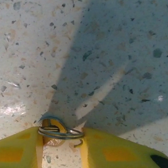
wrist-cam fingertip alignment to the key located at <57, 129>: left by 2 millimetres and up by 5 millimetres
